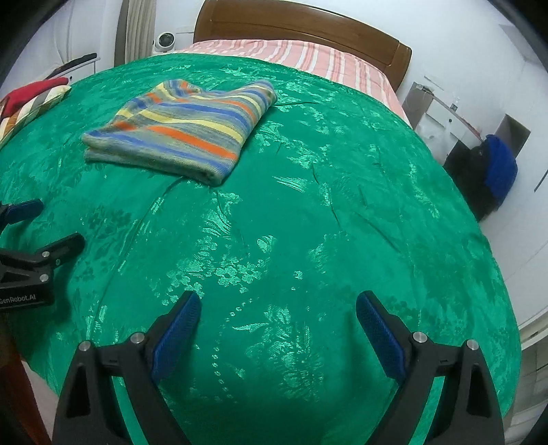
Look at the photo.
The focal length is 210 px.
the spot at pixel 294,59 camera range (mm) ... 960
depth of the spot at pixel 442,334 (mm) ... 122
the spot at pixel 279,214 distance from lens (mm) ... 158
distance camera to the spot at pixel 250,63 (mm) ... 607
